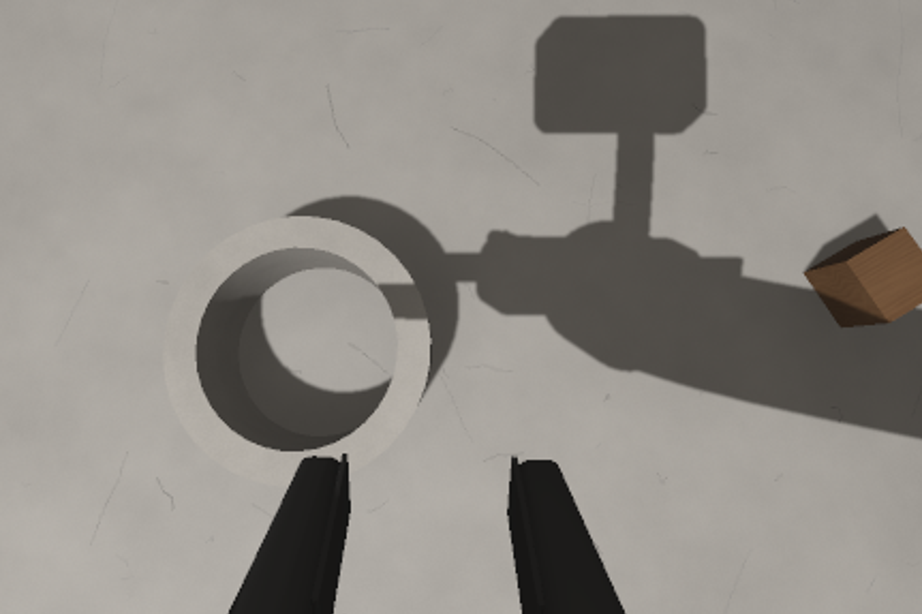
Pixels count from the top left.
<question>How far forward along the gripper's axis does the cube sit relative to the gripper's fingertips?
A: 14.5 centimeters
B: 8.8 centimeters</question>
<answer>A</answer>
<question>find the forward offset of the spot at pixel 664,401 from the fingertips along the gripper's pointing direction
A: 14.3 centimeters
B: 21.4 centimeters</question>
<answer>A</answer>
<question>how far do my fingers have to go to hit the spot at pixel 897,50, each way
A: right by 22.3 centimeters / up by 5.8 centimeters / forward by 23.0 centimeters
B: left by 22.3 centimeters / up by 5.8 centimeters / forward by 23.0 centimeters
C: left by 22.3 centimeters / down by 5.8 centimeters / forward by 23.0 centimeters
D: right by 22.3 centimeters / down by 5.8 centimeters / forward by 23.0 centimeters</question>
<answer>A</answer>
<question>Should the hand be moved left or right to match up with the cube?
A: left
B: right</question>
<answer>B</answer>
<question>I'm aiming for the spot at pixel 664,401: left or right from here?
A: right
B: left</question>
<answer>A</answer>
